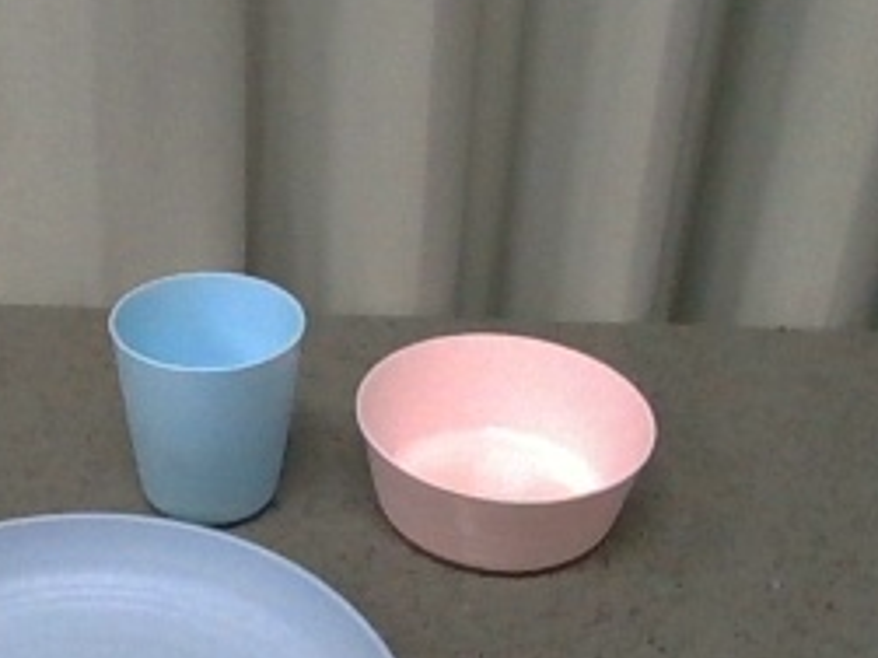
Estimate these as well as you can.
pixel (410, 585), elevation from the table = 0 millimeters
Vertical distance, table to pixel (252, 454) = 37 millimeters
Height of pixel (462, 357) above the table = 39 millimeters
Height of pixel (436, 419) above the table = 16 millimeters
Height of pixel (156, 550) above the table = 22 millimeters
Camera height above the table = 350 millimeters
